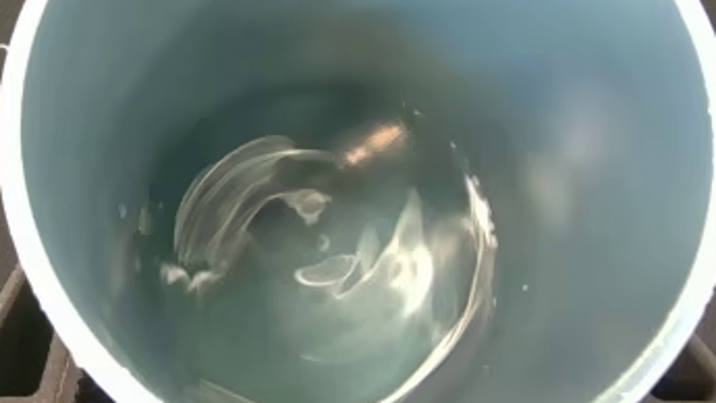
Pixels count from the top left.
- What depth would a depth sensor at the camera report for the teal-green cup at pixel x=366, y=163?
- about 14.9 centimetres
- camera to the spot at x=428, y=200 distance pls
- about 14.4 centimetres
- For this photo, is the spot at x=422, y=204 or the spot at x=586, y=227 closer to the camera?
- the spot at x=586, y=227
- From this vantage point, how far off is the spot at x=384, y=215?
- about 14.8 centimetres
- Next, the distance between the teal-green cup at pixel x=366, y=163 and the spot at x=384, y=215.
- about 1.2 centimetres
